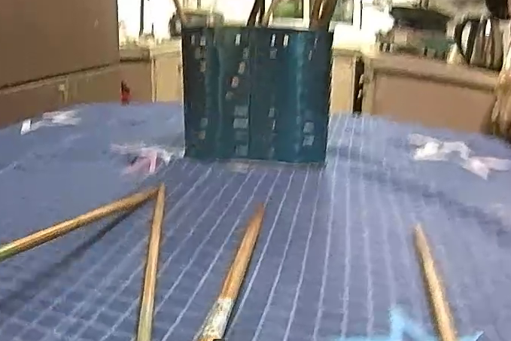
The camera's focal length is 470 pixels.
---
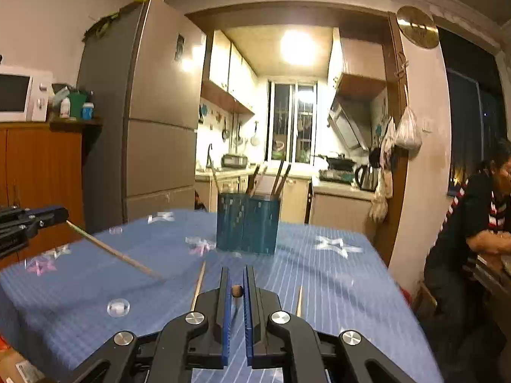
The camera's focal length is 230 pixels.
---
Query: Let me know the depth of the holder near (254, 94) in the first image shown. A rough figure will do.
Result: Looks like 42cm.
